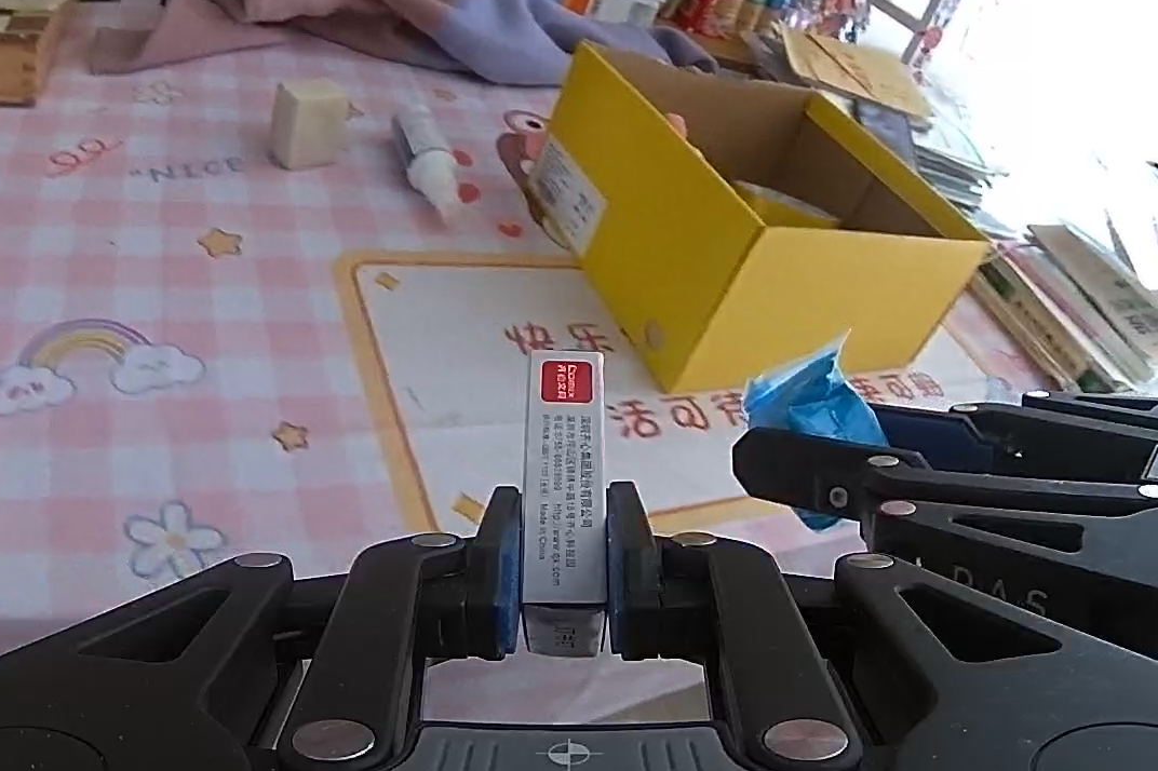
- If both were equally far from the lens, would the yellow cardboard container at <717, 297> block less of the view behind it than the small beige block at <309, 121>? Return JSON.
- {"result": "no"}
- Suppose a gap were cut just big enough for the yellow cardboard container at <717, 297> to drop through. Could the small carton at <567, 414> be dropped through it? Return JSON.
- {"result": "yes"}
